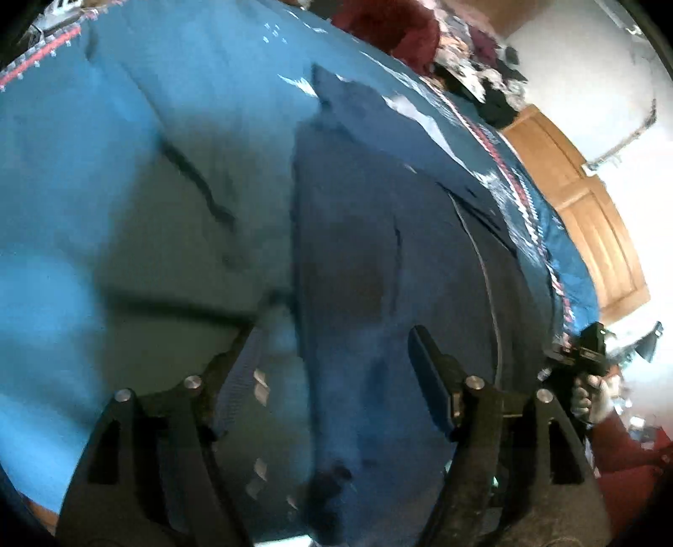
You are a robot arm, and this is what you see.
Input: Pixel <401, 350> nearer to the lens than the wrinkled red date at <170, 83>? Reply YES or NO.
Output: Not in this picture.
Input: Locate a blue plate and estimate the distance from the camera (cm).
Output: Not in frame.
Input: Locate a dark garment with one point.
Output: <379, 253>
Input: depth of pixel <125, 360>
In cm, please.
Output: 8.0 cm.
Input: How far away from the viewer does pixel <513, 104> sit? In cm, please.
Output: 114.3 cm.
